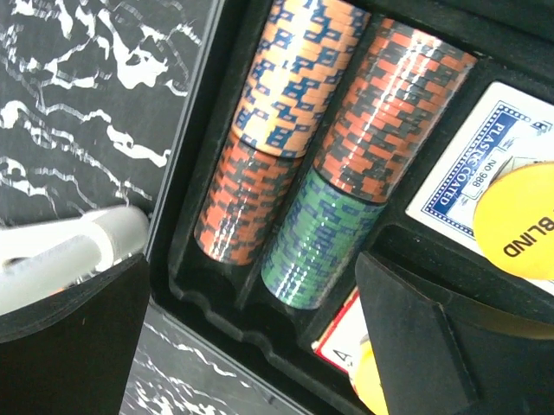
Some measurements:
Determine the axial distance between the fingertips and the yellow button at pixel (550, 212). In cm, please. Number only. -> 0.6
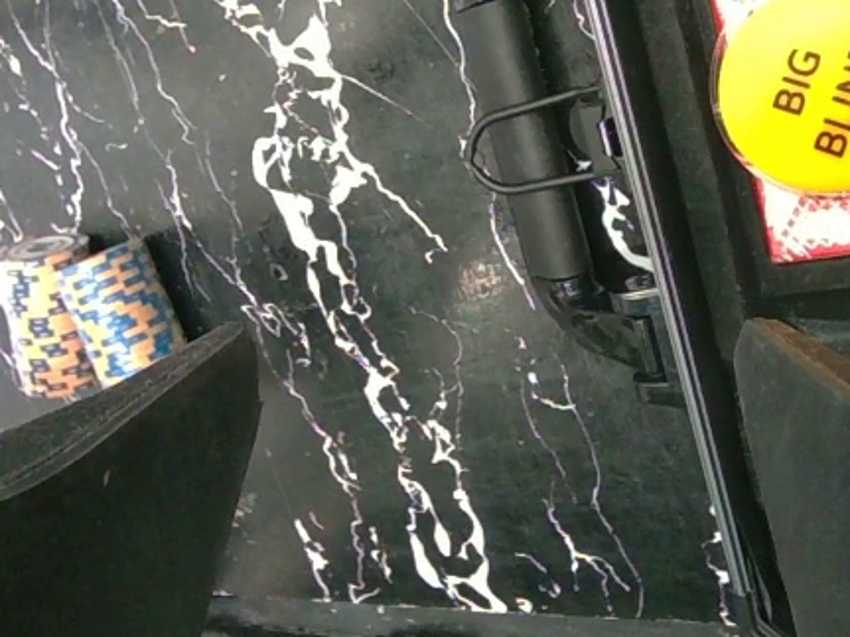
Determine the axial distance between the fingertips and the yellow button at pixel (825, 103). In cm, please. Number only. -> 6.5
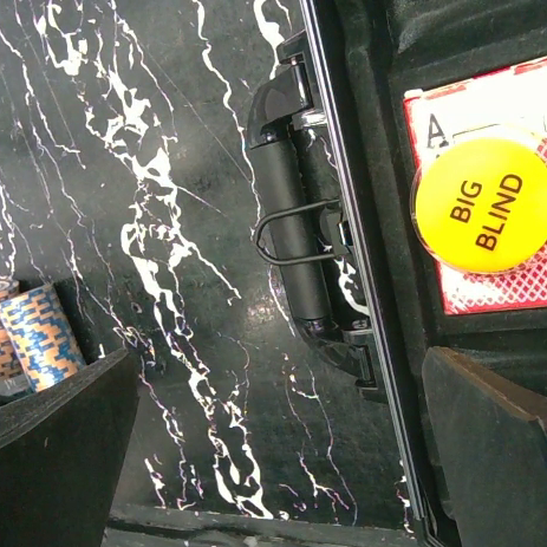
Determine the axial distance between the fingertips and the yellow button at pixel (487, 194). In cm, please. Number only. -> 6.0
